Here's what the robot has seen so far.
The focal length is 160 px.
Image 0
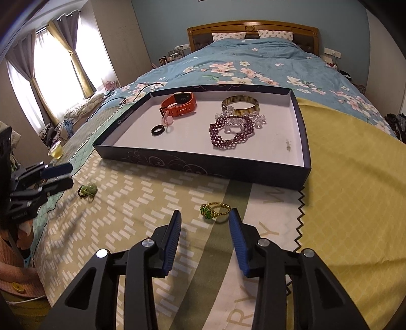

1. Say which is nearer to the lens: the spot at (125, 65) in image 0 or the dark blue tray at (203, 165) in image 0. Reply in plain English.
The nearer one is the dark blue tray at (203, 165) in image 0.
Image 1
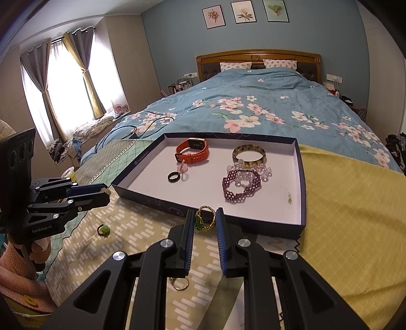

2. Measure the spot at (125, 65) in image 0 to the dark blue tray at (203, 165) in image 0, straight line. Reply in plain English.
Estimated: 274.2 cm.
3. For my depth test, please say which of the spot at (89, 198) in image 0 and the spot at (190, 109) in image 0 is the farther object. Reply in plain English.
The spot at (190, 109) in image 0 lies farther out.
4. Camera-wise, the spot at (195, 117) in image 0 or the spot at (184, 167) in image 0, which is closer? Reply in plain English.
The spot at (184, 167) in image 0.
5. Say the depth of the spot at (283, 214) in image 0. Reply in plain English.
Looks like 11.8 cm.
